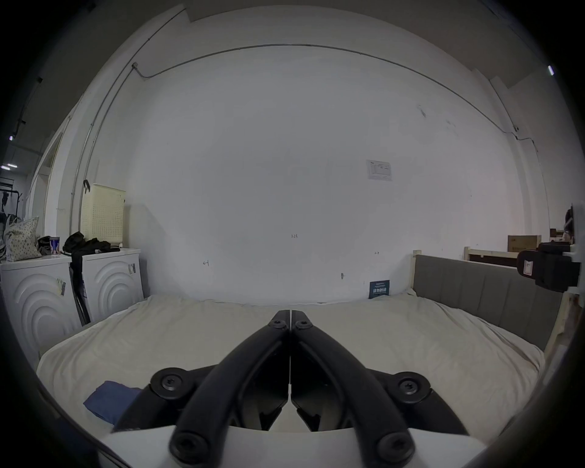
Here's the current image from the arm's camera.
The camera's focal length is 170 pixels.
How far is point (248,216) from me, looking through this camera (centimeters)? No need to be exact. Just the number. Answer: 116
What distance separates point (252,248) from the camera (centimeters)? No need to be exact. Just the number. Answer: 115
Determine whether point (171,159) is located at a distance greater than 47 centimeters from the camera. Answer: yes
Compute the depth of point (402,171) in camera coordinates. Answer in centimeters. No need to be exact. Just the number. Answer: 118
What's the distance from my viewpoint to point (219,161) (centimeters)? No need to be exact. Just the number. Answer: 115
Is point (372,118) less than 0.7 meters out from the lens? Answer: no
